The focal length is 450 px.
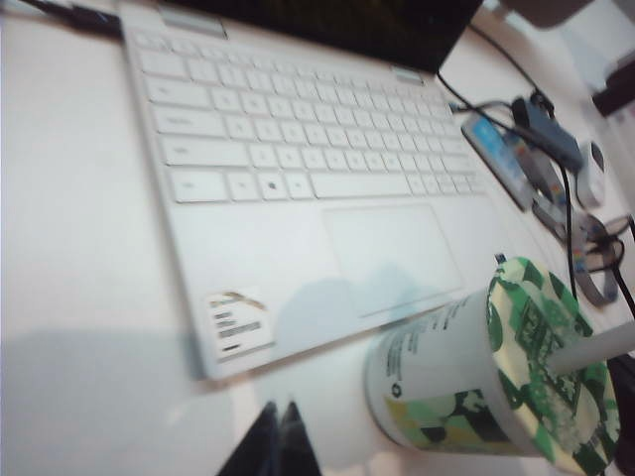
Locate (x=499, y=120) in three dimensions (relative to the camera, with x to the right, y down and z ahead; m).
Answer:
(0.195, -0.134, 0.510)

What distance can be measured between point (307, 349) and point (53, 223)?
12.4 cm

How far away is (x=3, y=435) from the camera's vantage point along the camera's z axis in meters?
0.145

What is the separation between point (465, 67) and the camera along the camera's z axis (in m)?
0.512

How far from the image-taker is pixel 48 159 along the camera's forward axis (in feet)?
0.624

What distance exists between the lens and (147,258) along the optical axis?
7.81 inches

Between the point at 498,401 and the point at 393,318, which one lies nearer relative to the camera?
the point at 498,401

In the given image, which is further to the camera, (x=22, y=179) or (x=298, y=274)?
(x=298, y=274)

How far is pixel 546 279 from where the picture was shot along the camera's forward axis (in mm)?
214

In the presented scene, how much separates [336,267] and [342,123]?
0.113m

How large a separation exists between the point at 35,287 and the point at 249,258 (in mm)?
89

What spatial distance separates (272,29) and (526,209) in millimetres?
297

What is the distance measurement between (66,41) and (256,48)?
0.112 metres

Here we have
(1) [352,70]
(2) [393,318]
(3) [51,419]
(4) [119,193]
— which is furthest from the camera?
(1) [352,70]

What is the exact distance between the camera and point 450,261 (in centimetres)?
32.8

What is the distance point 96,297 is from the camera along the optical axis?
0.589ft

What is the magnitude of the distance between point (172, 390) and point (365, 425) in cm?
10.3

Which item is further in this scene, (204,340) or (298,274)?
(298,274)

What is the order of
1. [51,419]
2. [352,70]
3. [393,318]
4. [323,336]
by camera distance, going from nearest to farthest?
[51,419] < [323,336] < [393,318] < [352,70]

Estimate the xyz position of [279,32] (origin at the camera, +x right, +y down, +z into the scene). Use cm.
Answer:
(-3.2, -14.2, 31.0)

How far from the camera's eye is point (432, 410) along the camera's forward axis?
0.655 feet

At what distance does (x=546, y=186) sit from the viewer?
18.57 inches

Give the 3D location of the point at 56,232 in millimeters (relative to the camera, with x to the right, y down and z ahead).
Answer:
(-107, -3, 180)
